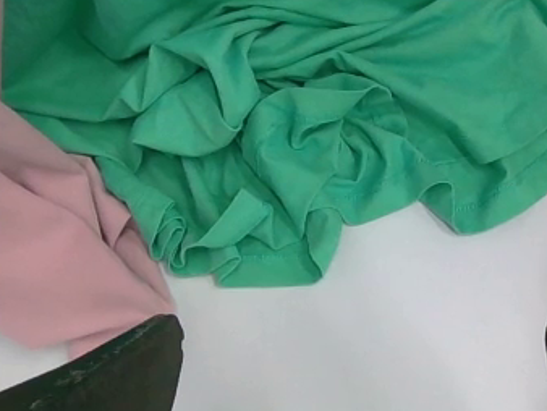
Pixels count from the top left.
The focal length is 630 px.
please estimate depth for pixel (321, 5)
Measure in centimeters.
40.5 cm from the camera.
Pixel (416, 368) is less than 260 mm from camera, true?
no
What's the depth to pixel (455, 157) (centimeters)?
The camera is 38.8 cm from pixel (455, 157).
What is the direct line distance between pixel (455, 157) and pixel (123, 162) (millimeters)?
It comes to 209 mm.
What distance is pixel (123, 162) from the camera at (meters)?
Around 0.419 m.
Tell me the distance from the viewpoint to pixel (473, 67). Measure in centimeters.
Around 39.9 cm.
